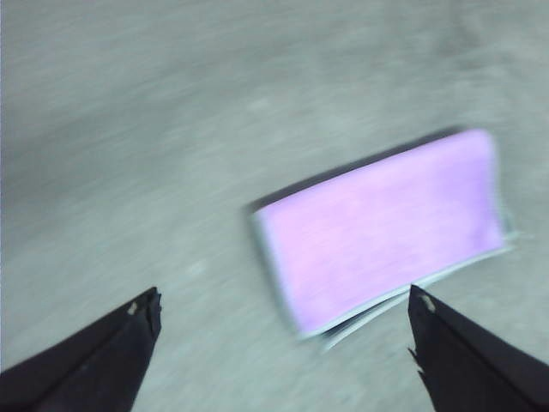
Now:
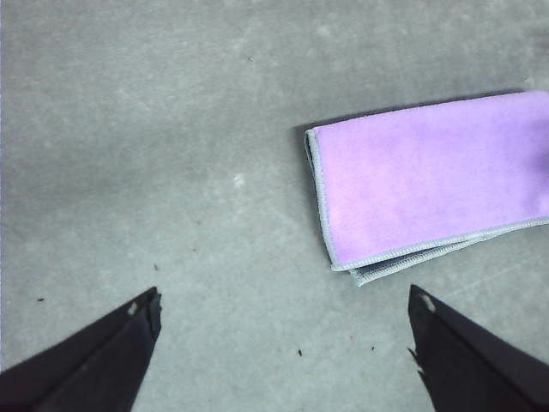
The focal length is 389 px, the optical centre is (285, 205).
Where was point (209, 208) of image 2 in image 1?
[171, 301]
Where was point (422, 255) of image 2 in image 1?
[383, 305]
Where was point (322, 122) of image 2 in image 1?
[270, 197]
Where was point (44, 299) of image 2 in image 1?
out of view
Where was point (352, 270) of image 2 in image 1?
[317, 335]
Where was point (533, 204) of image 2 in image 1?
[481, 238]
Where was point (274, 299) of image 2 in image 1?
[246, 377]
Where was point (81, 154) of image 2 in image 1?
[35, 276]
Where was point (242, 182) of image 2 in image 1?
[200, 270]
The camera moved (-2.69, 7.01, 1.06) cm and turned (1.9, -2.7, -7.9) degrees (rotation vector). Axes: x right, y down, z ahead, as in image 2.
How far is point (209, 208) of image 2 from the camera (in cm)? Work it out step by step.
Same point in image 1: (171, 301)
Lens distortion: small
Corrected for the turn = (171, 301) rotated by (-1.9, 2.7, 7.9) degrees = (177, 298)
Disparity in y = 298 - 208 = 90 px
Pixels from centre = 298 - 205 = 93 px
Depth = (focal length * move down - pixels from centre * move ahead) / disparity = (389 * 7.01 - 93 * 1.06) / 90 = (2726.89 - 98.58) / 90 = 2628.31 / 90 = 29.2 cm
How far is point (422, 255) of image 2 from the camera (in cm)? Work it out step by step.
Same point in image 1: (383, 305)
Lens distortion: small
Corrected for the turn = (383, 305) rotated by (-1.9, 2.7, 7.9) degrees = (388, 334)
Disparity in y = 334 - 255 = 79 px
Pixels from centre = 334 - 205 = 129 px
Depth = (focal length * move down - pixels from centre * move ahead) / disparity = (389 * 7.01 - 129 * 1.06) / 79 = (2726.89 - 136.74) / 79 = 2590.15 / 79 = 32.8 cm
